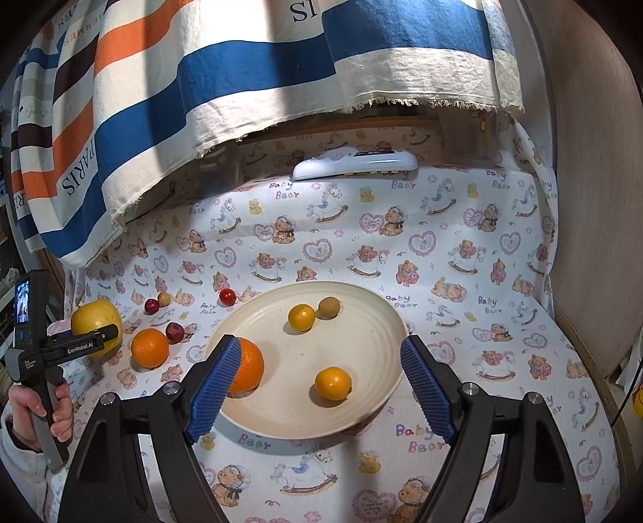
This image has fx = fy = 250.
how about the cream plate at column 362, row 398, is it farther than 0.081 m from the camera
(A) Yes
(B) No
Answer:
A
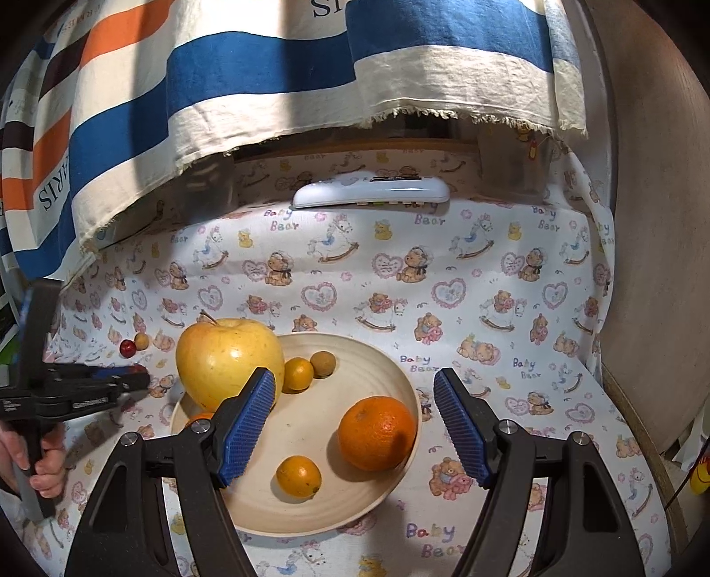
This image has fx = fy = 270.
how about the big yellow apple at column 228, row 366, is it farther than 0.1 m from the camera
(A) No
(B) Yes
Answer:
B
